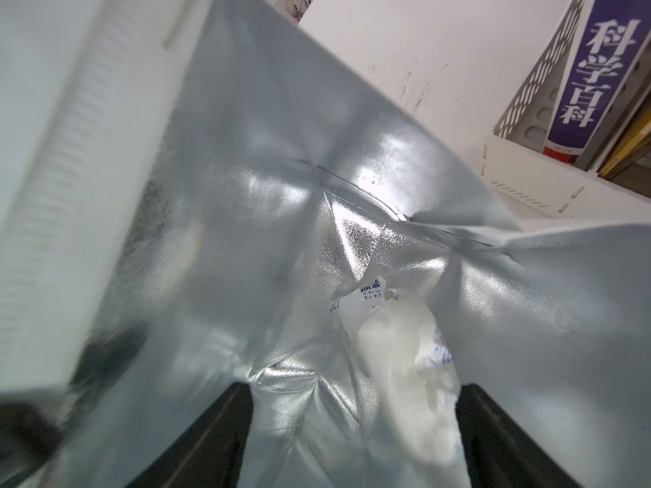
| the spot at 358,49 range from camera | 43 centimeters |
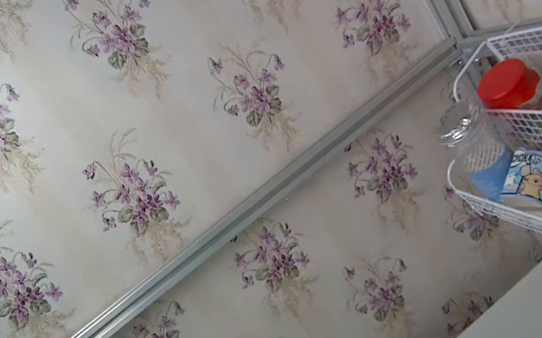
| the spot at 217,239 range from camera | 69 centimeters |
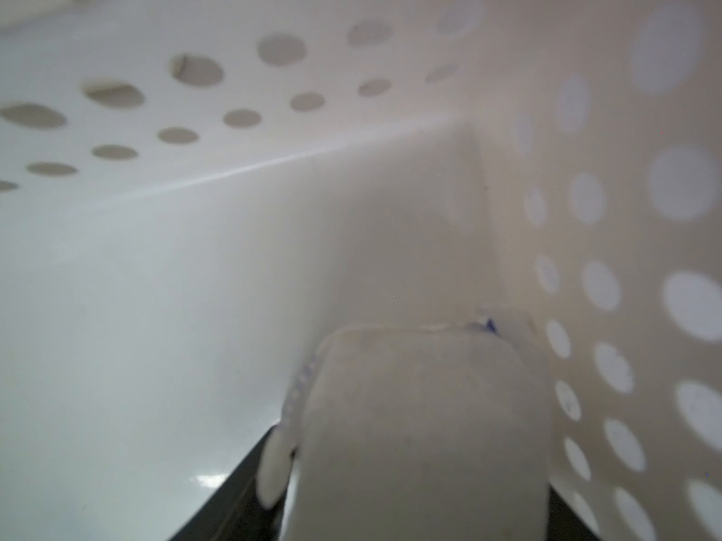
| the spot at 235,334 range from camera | 10 centimeters |
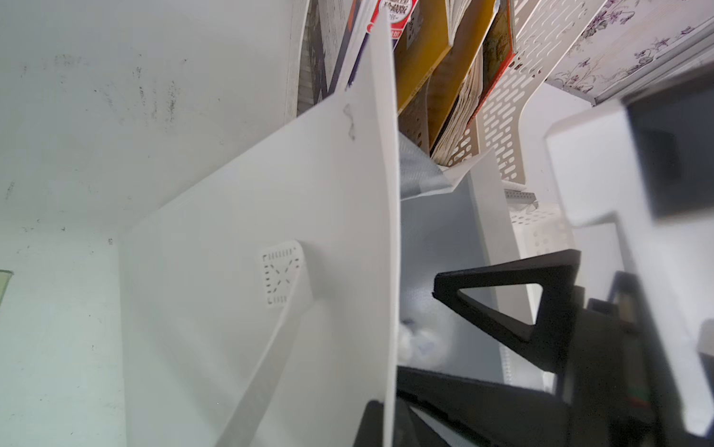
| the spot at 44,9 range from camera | 37 centimeters |
